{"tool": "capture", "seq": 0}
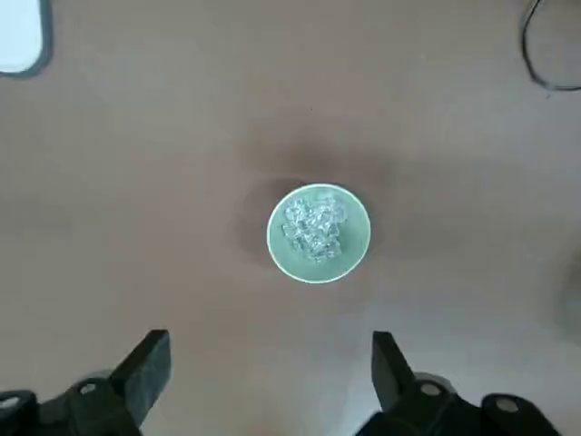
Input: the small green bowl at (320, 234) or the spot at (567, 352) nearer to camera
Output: The small green bowl at (320, 234).
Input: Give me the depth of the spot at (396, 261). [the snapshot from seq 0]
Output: 48.2 centimeters.
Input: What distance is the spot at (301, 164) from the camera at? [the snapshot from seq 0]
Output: 43.4 centimeters.
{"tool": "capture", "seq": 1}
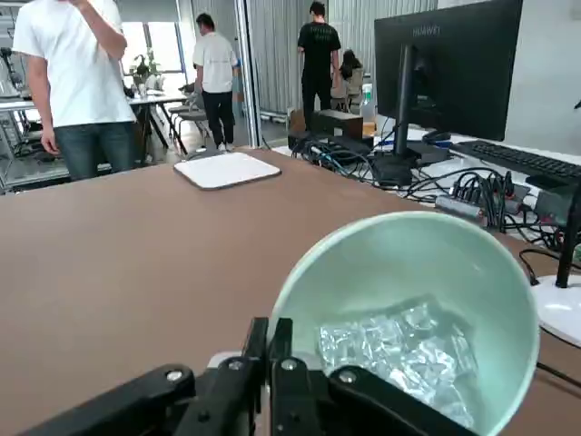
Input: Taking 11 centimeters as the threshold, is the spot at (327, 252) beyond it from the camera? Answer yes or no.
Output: Yes.
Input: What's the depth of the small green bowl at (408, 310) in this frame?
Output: 18.2 centimeters.
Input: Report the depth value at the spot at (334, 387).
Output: 10.2 centimeters.
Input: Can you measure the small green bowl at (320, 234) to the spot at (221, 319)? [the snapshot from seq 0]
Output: 18.5 centimeters.
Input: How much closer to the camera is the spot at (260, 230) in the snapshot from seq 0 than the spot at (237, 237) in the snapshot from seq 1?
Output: 20.1 centimeters.
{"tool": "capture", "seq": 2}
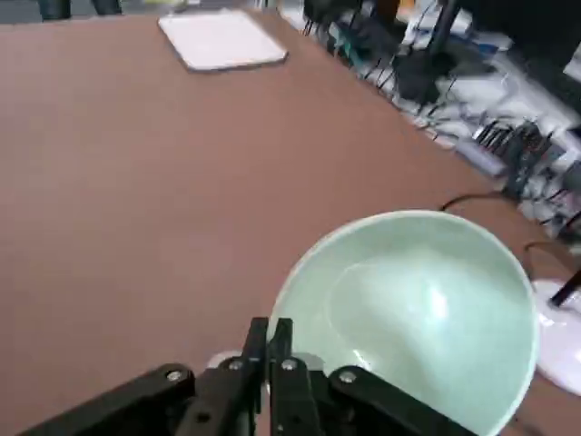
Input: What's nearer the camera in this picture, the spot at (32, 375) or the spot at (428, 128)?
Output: The spot at (32, 375).
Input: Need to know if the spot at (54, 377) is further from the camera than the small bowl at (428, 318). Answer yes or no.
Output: Yes.
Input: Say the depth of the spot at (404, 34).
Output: 89.4 centimeters.
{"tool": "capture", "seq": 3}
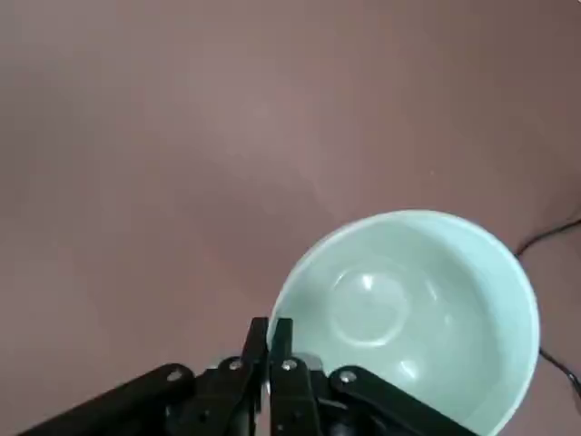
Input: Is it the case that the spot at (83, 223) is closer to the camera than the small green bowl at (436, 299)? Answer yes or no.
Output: No.
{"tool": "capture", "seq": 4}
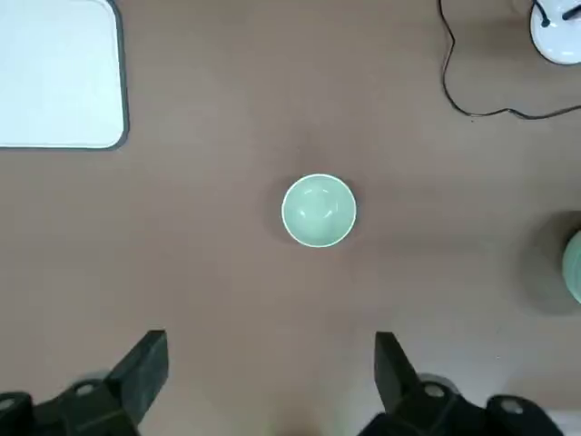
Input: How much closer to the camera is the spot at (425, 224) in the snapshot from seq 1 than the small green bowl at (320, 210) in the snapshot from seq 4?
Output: 46.0 centimeters.
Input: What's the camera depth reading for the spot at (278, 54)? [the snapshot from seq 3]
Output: 42.5 centimeters.
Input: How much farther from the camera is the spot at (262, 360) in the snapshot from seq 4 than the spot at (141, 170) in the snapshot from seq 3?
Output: 26.4 centimeters.
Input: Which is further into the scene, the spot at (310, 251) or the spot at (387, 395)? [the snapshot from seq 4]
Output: The spot at (310, 251).
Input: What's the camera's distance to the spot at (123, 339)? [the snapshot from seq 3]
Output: 37.8 centimeters.
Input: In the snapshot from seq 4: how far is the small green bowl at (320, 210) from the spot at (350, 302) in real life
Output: 18.6 centimeters.
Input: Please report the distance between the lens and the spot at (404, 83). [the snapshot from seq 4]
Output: 58.5 centimeters.
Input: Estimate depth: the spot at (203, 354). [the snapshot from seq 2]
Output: 35.4 centimeters.
